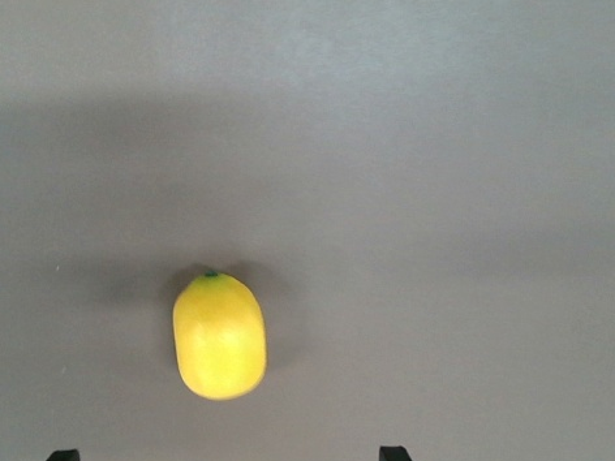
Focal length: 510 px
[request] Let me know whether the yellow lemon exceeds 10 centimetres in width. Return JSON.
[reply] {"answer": false}
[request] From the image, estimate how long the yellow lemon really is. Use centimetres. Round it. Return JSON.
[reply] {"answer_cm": 8}
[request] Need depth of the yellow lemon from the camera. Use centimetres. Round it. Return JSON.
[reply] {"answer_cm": 31}
